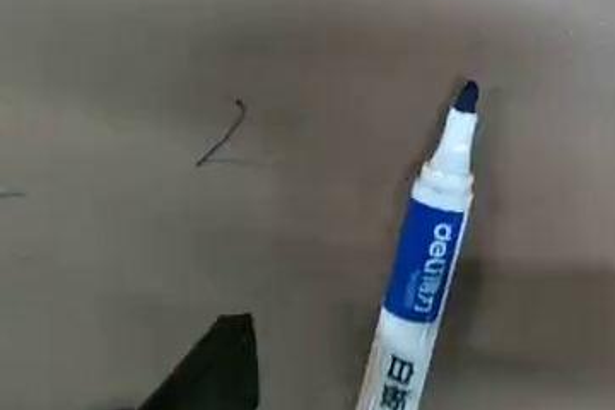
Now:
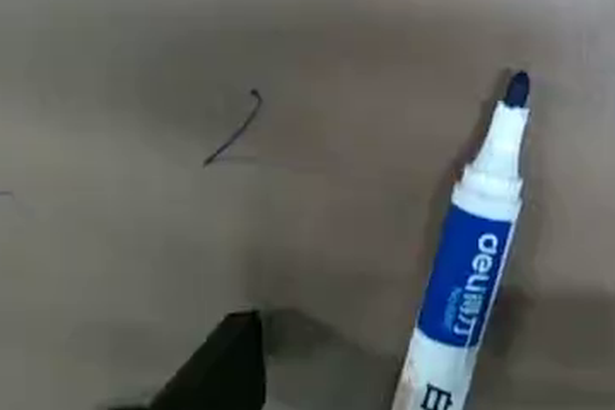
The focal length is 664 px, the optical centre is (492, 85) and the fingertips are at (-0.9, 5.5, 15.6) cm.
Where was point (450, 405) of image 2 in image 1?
[413, 374]
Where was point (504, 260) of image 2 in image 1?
[459, 245]
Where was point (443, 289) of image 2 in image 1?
[404, 272]
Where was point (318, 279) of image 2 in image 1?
[297, 265]
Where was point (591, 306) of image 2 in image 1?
[548, 278]
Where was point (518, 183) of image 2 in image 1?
[469, 178]
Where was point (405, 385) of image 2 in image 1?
[375, 355]
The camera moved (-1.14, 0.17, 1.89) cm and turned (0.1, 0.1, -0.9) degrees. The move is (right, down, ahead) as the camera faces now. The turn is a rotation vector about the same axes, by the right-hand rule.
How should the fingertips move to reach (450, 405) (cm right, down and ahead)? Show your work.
Match in image 1: (413, 374)
Lens distortion: small
Corrected for the turn = (413, 374) rotated by (-0.1, -0.1, 0.9) degrees = (407, 374)
Shift in x = 407 - 450 = -43 px
Pixels from centre = 407 - 492 = -85 px
Depth = (focal length * move right - pixels from centre * move ahead) / shift = (664 * (-1.14) - (-85) * 1.89) / (-43) = (-756.96 - (-160.65)) / (-43) = -596.31 / (-43) = 13.9 cm
Right of the camera = (x - centre x) * depth / focal length = (450 - 492) * 13.9 / 664 = -0.9 cm
Down from the camera = (y - centre y) * depth / focal length = (405 - 85) * 13.9 / 664 = 6.7 cm
Offset = (right, down, depth) - fingertips = (-0.9, 6.7, 13.9) - (-0.9, 5.5, 15.6) = (0.0, 1.2, -1.7) cm
If I closed now, would that point be between the fingertips? maybe
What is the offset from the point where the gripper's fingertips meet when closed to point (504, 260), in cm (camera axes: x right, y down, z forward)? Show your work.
Match in image 1: (459, 245)
Lens distortion: small
Corrected for the turn = (459, 245) rotated by (-0.1, -0.1, 0.9) degrees = (455, 246)
Shift in x = 455 - 504 = -49 px
Pixels from centre = 455 - 492 = -37 px
Depth = (focal length * move right - pixels from centre * move ahead) / shift = (664 * (-1.14) - (-37) * 1.89) / (-49) = (-756.96 - (-69.93)) / (-49) = -687.03 / (-49) = 14.0 cm
Right of the camera = (x - centre x) * depth / focal length = (504 - 492) * 14.0 / 664 = 0.3 cm
Down from the camera = (y - centre y) * depth / focal length = (260 - 85) * 14.0 / 664 = 3.7 cm
Offset = (right, down, depth) - fingertips = (0.3, 3.7, 14.0) - (-0.9, 5.5, 15.6) = (1.2, -1.8, -1.6) cm
If I closed now, would that point be between the fingertips? no
